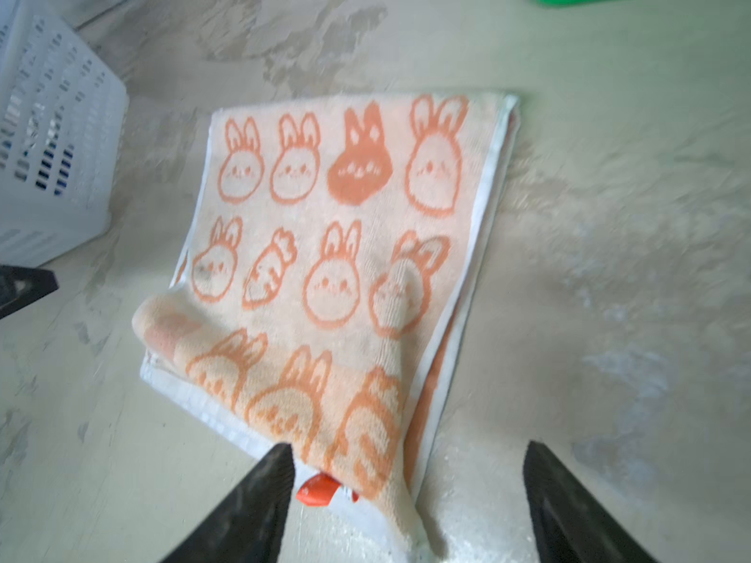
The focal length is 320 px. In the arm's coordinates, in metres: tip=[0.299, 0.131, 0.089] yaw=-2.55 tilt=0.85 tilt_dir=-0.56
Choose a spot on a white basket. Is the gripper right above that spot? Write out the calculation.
White basket: at (34, 187)
Where the gripper would land: (468, 431)
Offset right in the picture: about -0.363 m
Offset up in the picture: about 0.179 m
Picture right, in the arm's axes = (cos(yaw), sin(yaw)) = (cos(-2.55), sin(-2.55)) = (-0.830, -0.558)
Picture up, in the arm's axes = (-sin(yaw), cos(yaw)) = (0.558, -0.830)
Move = offset right * picture right + offset up * picture up = -0.363 * (-0.830, -0.558) + 0.179 * (0.558, -0.830) = (0.401, 0.054) m
Target = tip + move = (0.299, 0.131) + (0.401, 0.054) = (0.700, 0.185) m
Length of the move = sqrt(0.401^2 + 0.054^2) = 0.405 m
Lined up (within 0.02 m)? 0.405 >= 0.02, so no
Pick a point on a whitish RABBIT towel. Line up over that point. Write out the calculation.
Whitish RABBIT towel: at (307, 320)
Where the gripper would land: (468, 431)
Offset right in the picture: about -0.104 m
Offset up in the picture: about 0.059 m
Picture right, in the arm's axes = (cos(yaw), sin(yaw)) = (cos(-2.55), sin(-2.55)) = (-0.830, -0.558)
Picture up, in the arm's axes = (-sin(yaw), cos(yaw)) = (0.558, -0.830)
Move = offset right * picture right + offset up * picture up = -0.104 * (-0.830, -0.558) + 0.059 * (0.558, -0.830) = (0.119, 0.009) m
Target = tip + move = (0.299, 0.131) + (0.119, 0.009) = (0.418, 0.140) m
Length of the move = sqrt(0.119^2 + 0.009^2) = 0.119 m
Lined up before moving (within 0.02 m)? 0.119 >= 0.02, so no
